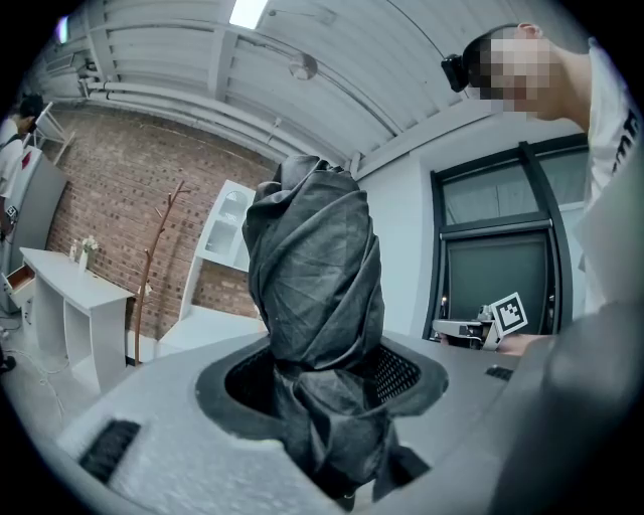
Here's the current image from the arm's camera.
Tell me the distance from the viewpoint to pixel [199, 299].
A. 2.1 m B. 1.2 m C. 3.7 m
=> B
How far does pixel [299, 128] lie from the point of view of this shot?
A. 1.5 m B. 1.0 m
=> A
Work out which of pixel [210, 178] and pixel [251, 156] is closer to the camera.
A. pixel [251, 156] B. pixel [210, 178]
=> B
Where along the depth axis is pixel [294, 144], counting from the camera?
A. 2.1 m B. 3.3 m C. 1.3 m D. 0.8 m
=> C
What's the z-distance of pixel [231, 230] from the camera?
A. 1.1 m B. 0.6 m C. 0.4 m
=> A
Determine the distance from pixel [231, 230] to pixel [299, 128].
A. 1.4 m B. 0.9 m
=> A
